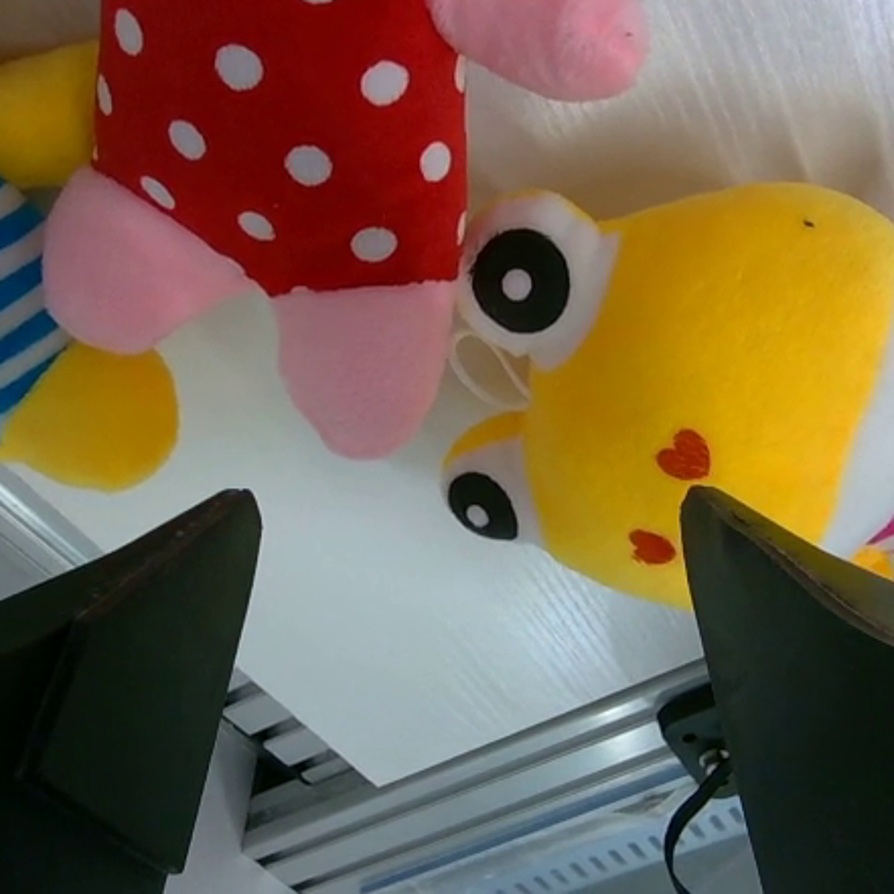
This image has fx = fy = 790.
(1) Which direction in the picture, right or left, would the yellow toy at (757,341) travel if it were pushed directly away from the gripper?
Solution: Right
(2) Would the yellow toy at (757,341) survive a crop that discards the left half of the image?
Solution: Yes
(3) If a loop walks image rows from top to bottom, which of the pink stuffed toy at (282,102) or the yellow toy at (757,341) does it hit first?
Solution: The pink stuffed toy
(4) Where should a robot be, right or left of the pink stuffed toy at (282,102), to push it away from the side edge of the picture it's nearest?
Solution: Left
